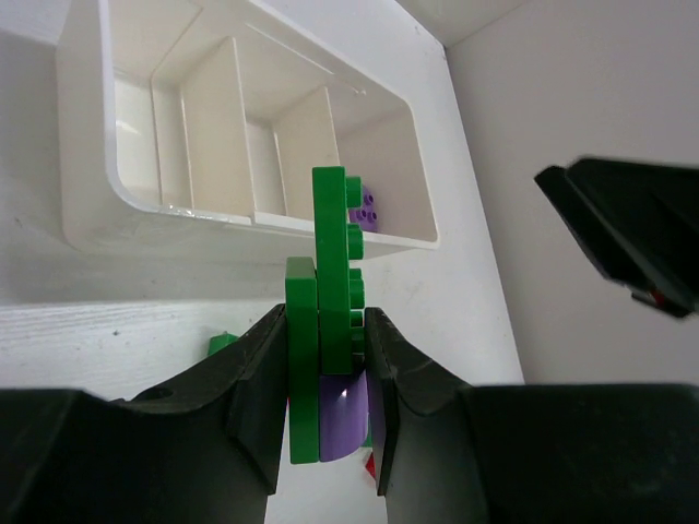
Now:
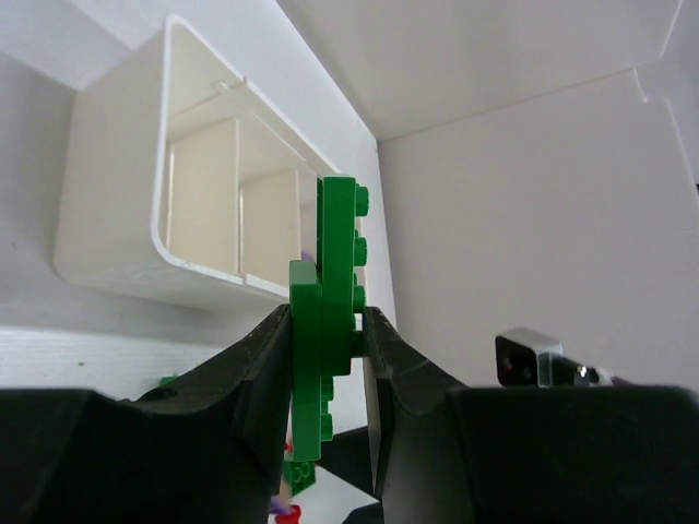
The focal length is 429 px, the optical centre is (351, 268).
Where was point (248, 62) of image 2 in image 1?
out of view
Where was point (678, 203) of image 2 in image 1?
out of view
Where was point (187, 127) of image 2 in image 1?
[187, 61]
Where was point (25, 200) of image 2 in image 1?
[22, 173]
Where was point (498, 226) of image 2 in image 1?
[605, 116]
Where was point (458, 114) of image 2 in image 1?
out of view
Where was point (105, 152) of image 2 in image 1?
[76, 101]
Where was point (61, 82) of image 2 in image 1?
[38, 38]
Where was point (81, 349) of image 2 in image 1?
[113, 319]
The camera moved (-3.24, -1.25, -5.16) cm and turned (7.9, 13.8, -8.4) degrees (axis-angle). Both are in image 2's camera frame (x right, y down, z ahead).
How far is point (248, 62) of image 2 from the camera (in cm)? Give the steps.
Match in image 1: out of view, so can't triangulate
Depth by eye ≈ 47.5 cm
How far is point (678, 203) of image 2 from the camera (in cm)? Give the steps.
Match in image 1: out of view, so can't triangulate
Depth by eye ≈ 72.0 cm
